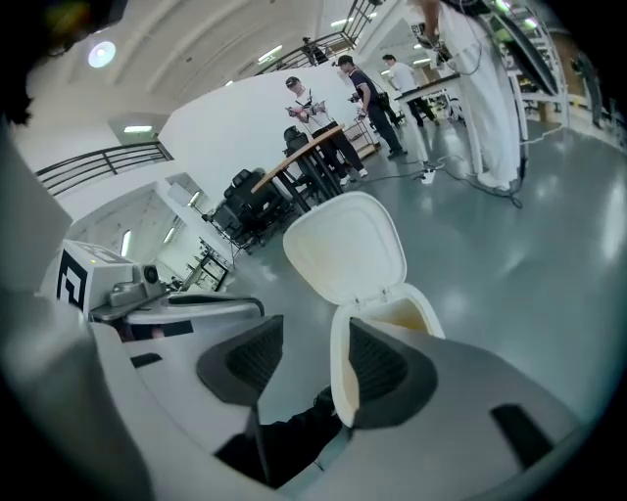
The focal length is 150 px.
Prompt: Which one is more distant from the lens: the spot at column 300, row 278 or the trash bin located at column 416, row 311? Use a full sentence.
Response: Between the spot at column 300, row 278 and the trash bin located at column 416, row 311, the one lying at greater depth is the spot at column 300, row 278.

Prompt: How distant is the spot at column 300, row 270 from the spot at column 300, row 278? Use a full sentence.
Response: Going straight from the spot at column 300, row 278 to the spot at column 300, row 270 covers 983mm.

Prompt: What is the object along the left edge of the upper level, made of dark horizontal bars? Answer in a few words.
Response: A railing

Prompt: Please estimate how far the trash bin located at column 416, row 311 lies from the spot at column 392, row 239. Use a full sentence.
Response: From the trash bin located at column 416, row 311 to the spot at column 392, row 239 it is 150mm.

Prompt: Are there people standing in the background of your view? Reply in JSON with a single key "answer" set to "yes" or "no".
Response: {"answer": "yes"}

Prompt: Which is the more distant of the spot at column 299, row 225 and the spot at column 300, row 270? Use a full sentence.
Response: As for the spot at column 299, row 225 and the spot at column 300, row 270, the farther away is the spot at column 300, row 270.

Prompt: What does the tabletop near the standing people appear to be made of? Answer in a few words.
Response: Wood

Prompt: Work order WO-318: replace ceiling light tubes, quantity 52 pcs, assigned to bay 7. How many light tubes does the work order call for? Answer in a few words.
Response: 52 pcs

